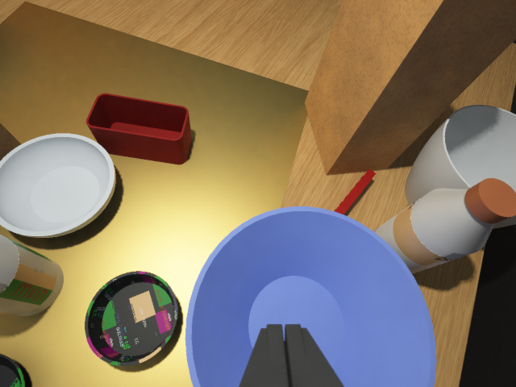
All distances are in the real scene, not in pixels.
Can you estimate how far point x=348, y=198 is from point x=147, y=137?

9 inches.

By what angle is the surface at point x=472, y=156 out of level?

77 degrees.

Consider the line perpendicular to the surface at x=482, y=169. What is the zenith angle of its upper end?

75 degrees.

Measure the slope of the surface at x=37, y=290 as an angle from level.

90 degrees.

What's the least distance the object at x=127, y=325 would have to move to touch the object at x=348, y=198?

7 inches.

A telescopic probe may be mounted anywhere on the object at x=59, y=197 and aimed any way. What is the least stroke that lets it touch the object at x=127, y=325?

2 inches.

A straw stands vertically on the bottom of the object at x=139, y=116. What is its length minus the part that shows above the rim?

2 inches.

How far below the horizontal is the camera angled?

63 degrees.

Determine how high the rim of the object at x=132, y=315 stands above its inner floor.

1 inch.

